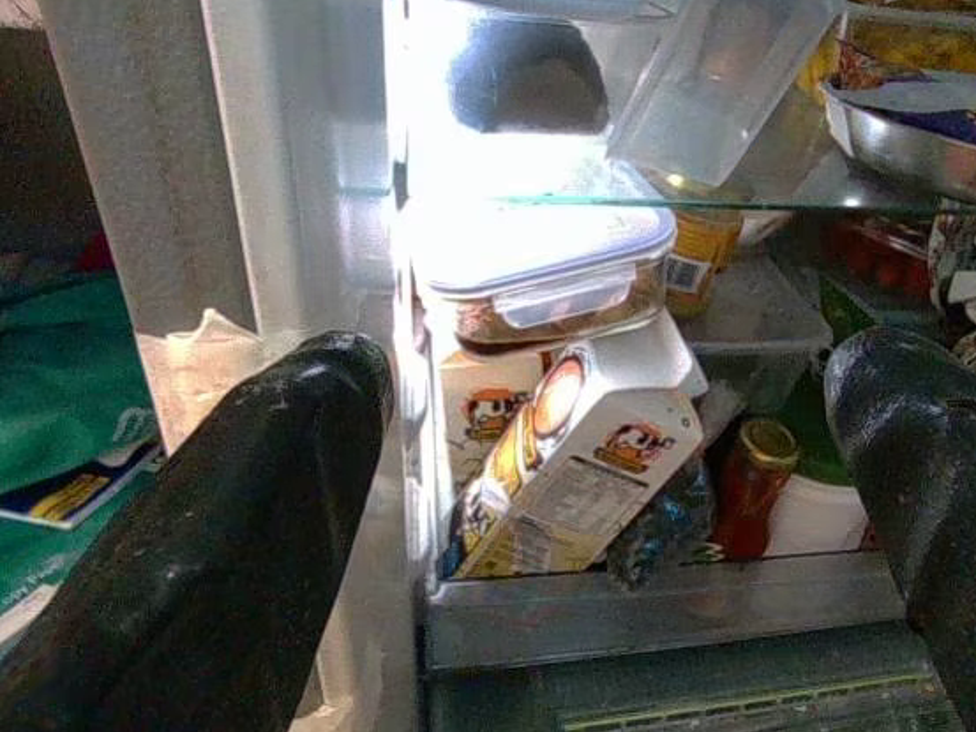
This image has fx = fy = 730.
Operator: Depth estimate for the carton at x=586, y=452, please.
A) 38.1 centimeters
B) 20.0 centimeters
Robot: A)
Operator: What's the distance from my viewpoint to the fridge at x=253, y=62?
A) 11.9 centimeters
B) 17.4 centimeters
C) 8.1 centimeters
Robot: A)
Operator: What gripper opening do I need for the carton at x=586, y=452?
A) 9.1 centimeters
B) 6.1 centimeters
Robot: A)
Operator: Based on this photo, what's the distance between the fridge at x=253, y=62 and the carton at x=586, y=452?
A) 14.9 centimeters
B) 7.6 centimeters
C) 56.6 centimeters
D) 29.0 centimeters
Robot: D)
